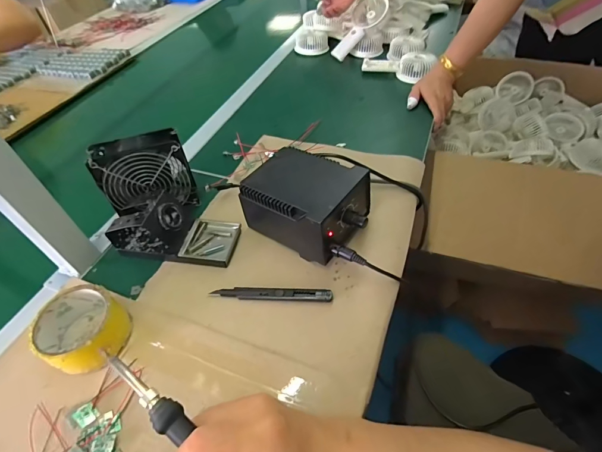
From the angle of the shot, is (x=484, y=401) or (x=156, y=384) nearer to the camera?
(x=156, y=384)

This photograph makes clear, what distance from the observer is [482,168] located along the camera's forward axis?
707mm

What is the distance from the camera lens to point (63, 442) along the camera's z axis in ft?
1.096

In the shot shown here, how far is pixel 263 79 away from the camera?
0.841m

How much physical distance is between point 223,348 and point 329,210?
19.9 cm

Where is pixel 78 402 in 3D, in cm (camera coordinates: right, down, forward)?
(-23.7, 18.8, 36.8)

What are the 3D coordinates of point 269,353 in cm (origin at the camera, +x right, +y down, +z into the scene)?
(-3.5, 14.2, 38.3)

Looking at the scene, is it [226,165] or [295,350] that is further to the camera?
[226,165]

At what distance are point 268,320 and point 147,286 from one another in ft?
0.574

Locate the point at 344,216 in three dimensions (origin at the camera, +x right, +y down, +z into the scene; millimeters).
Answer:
(56, -13, 441)

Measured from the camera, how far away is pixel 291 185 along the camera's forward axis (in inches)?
17.46

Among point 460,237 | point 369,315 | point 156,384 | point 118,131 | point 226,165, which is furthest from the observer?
point 118,131

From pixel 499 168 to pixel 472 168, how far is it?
0.056 metres

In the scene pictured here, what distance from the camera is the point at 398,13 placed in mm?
952

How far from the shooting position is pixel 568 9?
786 mm

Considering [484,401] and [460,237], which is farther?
[460,237]

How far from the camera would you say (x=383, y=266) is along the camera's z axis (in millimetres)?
450

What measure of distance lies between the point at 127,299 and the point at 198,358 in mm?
132

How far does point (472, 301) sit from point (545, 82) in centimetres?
69.1

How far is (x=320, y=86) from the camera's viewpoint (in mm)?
806

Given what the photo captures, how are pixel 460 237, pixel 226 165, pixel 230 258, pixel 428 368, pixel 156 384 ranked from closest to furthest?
pixel 156 384, pixel 230 258, pixel 428 368, pixel 226 165, pixel 460 237

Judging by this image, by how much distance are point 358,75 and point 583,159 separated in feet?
2.011

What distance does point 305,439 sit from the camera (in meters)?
0.266
